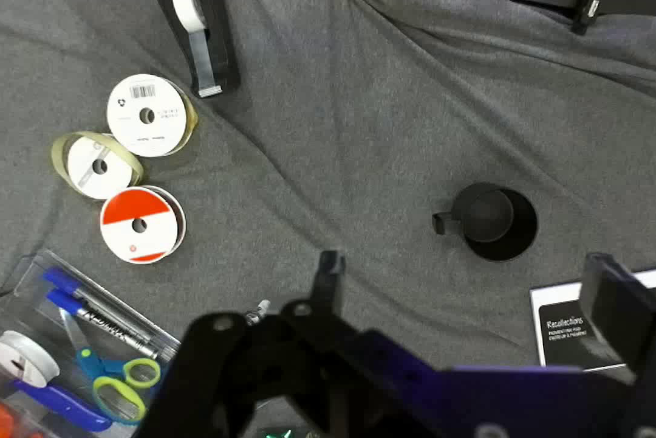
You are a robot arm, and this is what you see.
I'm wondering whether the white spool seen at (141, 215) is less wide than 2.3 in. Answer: nope
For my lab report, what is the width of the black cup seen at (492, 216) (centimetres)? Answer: around 10.7 cm
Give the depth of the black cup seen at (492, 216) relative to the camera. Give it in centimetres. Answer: around 56.6 cm
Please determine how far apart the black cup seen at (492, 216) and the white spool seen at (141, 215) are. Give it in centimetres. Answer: around 44.5 cm
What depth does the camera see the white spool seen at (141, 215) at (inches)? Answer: around 22.3 in
